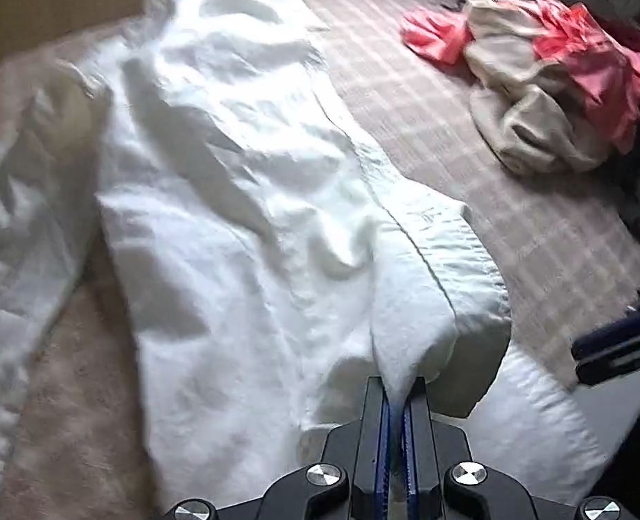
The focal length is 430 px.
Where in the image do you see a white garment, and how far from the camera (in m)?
(209, 197), 0.260 m

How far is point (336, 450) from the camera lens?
91 millimetres

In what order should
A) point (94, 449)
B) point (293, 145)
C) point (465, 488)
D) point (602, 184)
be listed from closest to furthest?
point (465, 488) < point (94, 449) < point (293, 145) < point (602, 184)

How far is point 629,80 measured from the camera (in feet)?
1.235

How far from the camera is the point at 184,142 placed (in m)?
0.266

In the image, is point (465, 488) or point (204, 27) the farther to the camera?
point (204, 27)

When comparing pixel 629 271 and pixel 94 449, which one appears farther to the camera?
pixel 629 271

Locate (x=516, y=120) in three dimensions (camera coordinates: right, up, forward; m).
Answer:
(0.192, 0.143, 0.380)

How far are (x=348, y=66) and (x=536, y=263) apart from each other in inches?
10.83

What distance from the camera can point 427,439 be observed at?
9.0cm

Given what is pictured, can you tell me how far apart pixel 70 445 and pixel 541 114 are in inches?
18.87

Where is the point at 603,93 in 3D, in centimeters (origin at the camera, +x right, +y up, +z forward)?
(30.2, 18.9, 36.6)

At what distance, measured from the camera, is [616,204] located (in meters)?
0.404

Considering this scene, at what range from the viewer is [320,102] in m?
0.353

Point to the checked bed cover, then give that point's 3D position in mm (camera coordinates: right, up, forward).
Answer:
[473, 141], at (150, 121, 395)

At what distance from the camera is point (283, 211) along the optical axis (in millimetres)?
264

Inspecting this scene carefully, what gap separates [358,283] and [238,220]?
0.272 feet

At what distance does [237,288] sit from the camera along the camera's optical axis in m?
0.233
